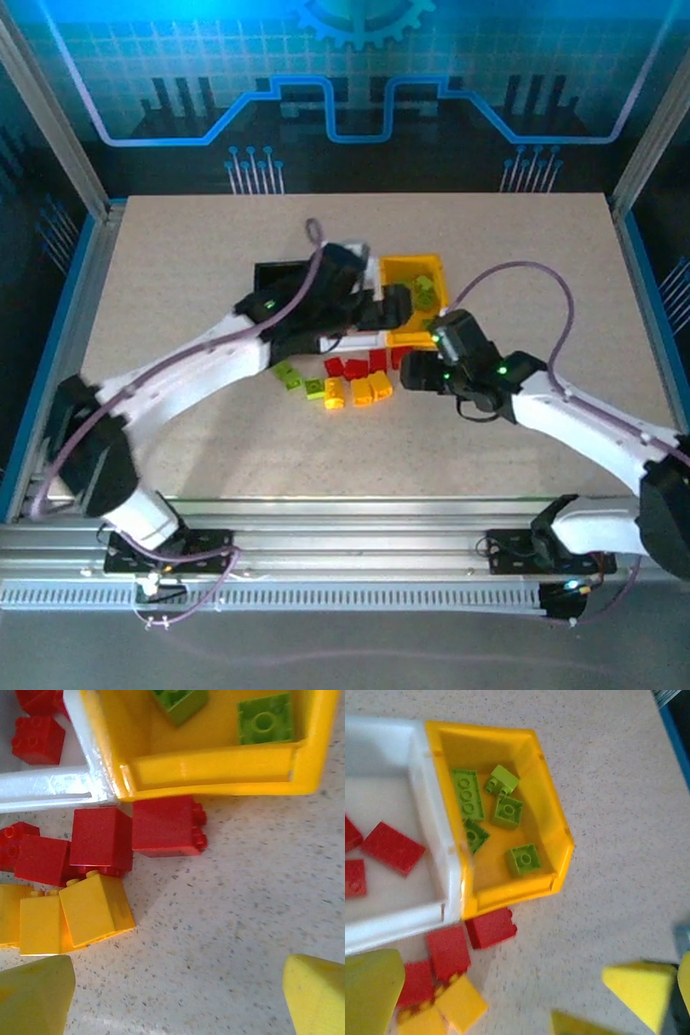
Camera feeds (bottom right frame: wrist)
What depth does the camera see the red brick at column 489, row 926 at in centimeters? 27.4
Is the yellow bin at column 550, row 834 on the gripper's line, within 2.5 centimetres? no
Advance the TCP 17 centimetres along its approach direction: would it remain short of the yellow bin at column 550, row 834? yes
Measure how far the white bin at column 379, row 930 is from the gripper's fingertips. Measure in centimeters. 18.3
Is the red brick at column 489, row 926 right of the gripper or left of it? left
